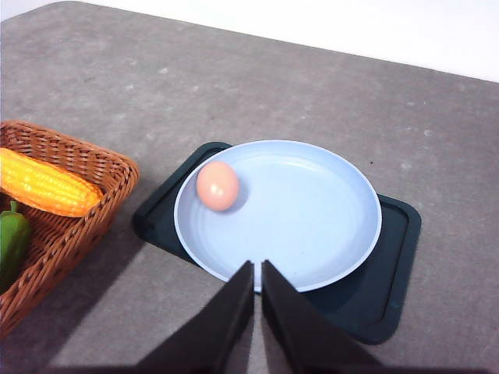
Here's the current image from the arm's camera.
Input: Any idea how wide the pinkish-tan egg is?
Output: It measures about 43 mm.
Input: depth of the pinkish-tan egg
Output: The camera is 346 mm from the pinkish-tan egg.
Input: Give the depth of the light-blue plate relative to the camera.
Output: 359 mm from the camera.
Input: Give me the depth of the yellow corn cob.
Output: 335 mm, roughly.
